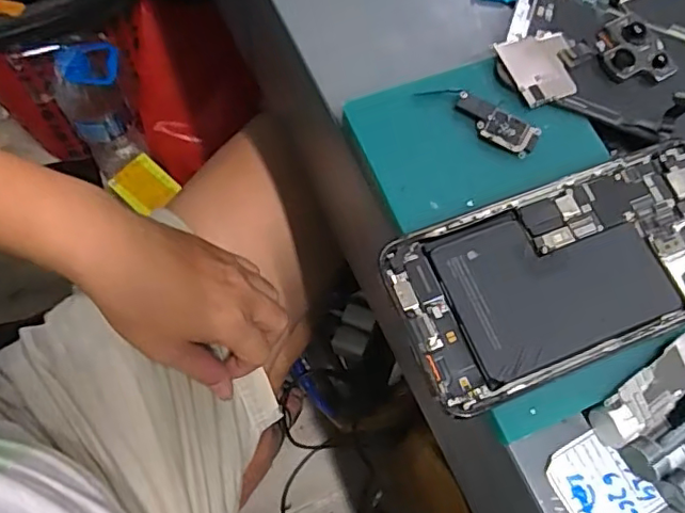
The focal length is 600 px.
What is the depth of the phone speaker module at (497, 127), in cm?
27.4
